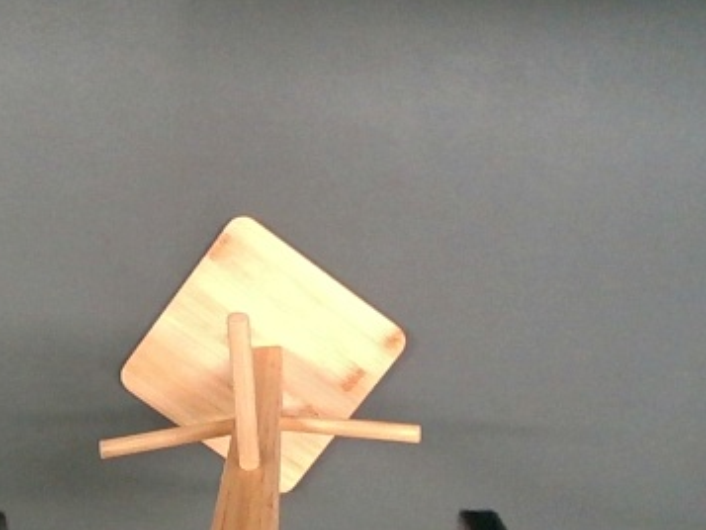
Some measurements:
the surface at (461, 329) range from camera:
23.6 inches
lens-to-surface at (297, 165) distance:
22.4 inches
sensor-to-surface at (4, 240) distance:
21.9 inches
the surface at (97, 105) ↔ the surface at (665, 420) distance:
19.6 inches
